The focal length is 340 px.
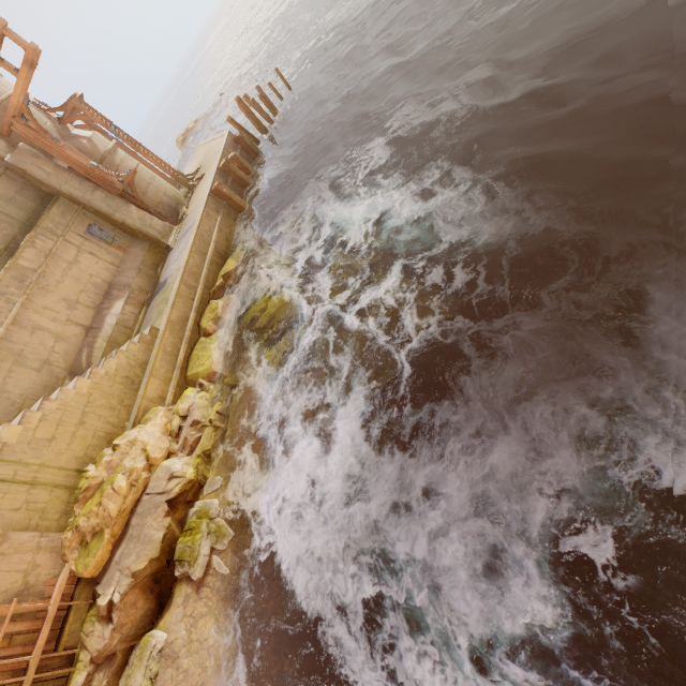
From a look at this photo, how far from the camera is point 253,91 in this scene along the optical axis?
29750 millimetres

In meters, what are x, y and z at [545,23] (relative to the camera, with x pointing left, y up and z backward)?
(-4.85, 7.68, -8.23)

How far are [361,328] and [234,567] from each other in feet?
17.4

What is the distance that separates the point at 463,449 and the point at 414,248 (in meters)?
4.37

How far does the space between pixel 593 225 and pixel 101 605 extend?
11068mm

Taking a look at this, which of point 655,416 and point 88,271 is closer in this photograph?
point 655,416

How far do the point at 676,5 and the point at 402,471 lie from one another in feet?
31.1

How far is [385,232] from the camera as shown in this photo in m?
8.34

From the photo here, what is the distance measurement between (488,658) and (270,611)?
3.57m

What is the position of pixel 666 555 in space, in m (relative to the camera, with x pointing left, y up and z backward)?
(-3.22, -2.12, -3.42)

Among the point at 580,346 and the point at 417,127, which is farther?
the point at 417,127

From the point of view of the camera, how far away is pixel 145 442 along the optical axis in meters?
8.37

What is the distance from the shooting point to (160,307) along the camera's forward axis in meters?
11.5

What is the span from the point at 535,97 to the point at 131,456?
12191 millimetres

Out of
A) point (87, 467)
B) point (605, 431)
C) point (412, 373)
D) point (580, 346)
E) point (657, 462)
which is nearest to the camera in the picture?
point (657, 462)

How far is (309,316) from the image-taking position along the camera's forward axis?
8734 mm

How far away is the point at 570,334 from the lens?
16.2 ft

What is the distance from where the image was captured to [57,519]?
281 inches

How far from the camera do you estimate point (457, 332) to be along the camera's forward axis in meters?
5.95

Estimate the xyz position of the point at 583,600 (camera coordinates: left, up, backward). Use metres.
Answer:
(-2.57, -2.75, -3.66)

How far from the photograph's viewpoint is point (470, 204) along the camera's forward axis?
7.09 meters

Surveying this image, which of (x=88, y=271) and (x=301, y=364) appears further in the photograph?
(x=88, y=271)

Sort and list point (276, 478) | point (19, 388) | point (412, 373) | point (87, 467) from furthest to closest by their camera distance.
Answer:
point (19, 388) > point (87, 467) > point (276, 478) > point (412, 373)
